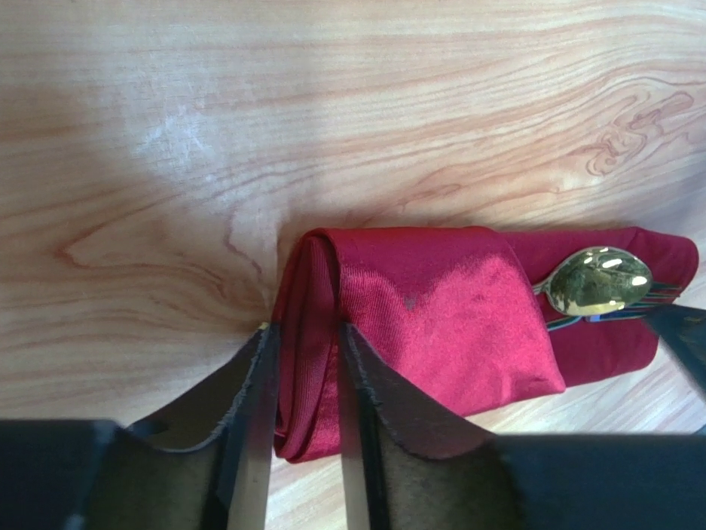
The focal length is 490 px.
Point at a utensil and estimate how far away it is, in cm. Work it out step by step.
Location: (600, 280)
Opposite edges: (546, 295), (647, 266)
Size in the image = √((647 − 546)² + (295 − 266)²) = 105 px
Physical size ≈ 4.9 cm
Depth = focal length × physical size / size in the image = 490 × 4.9 / 105 = 22.9 cm
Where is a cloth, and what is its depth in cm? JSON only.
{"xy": [429, 286], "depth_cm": 15.7}
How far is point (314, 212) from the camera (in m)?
0.145
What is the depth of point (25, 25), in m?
0.092
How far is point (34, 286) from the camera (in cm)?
11.2
